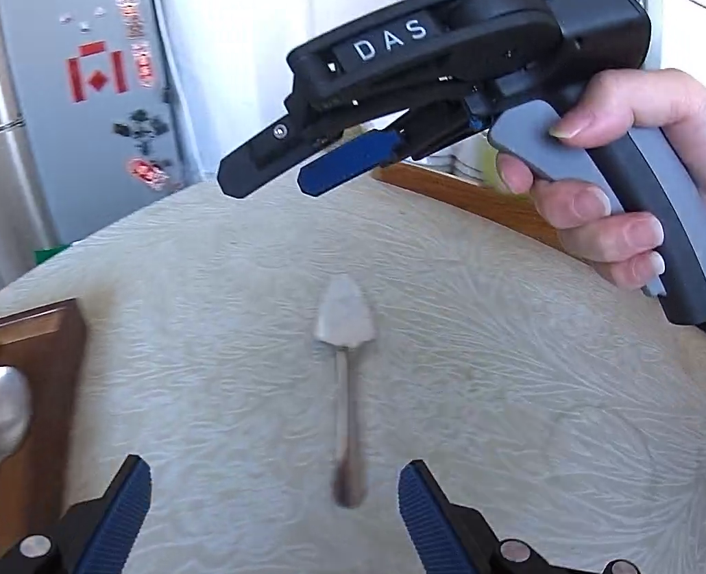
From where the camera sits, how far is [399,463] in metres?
0.185

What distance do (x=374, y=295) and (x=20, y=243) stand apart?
3.245ft

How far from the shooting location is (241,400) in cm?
21.1

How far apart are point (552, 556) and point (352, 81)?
198 mm

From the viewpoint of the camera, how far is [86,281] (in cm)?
30.2

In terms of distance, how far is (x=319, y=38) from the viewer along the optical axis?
0.104 m

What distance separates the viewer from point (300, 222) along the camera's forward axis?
0.378 m

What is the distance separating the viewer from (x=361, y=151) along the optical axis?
214 mm

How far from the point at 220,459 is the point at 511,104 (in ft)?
0.655

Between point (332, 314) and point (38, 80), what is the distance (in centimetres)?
76.3

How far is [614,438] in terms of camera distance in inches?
7.82

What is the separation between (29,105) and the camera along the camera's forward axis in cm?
56.6

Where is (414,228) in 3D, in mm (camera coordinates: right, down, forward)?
(56, -53, 375)

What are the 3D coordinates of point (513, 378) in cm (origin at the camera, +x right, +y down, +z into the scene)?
(9.7, 5.0, 23.4)

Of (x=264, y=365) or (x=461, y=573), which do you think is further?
(x=264, y=365)

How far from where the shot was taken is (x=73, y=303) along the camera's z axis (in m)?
0.236

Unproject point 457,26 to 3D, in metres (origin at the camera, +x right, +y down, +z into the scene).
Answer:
(0.033, -0.074, 0.101)

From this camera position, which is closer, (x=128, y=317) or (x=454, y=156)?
(x=128, y=317)

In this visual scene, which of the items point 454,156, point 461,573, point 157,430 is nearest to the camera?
point 461,573

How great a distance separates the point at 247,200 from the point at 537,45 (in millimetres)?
353

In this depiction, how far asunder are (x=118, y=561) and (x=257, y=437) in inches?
5.01

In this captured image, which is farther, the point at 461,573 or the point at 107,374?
the point at 107,374

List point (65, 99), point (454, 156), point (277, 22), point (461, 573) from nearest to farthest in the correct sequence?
point (461, 573)
point (454, 156)
point (65, 99)
point (277, 22)
